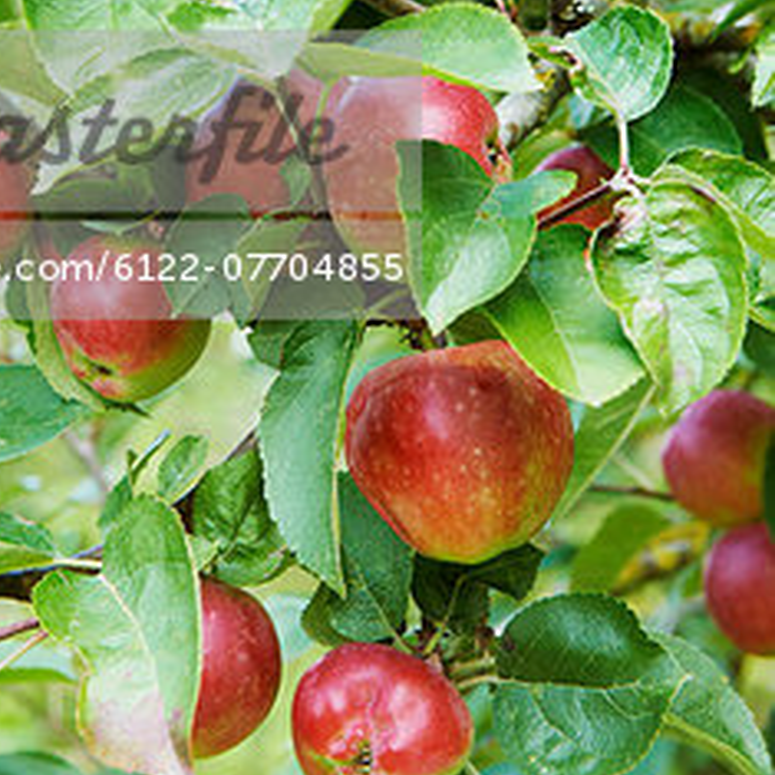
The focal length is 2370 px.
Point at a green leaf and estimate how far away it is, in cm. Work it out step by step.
Location: (308, 443)
Endpoints: (305, 565), (311, 324)
Apparent span = sqrt((311 - 305)^2 + (565 - 324)^2) = 241 px
Actual span: about 7.3 cm
Depth = focal length * actual span / apparent span = 2370 * 7.3 / 241 = 71.8 cm
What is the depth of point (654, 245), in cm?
68.4
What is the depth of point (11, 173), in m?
0.796
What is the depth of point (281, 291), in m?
0.760
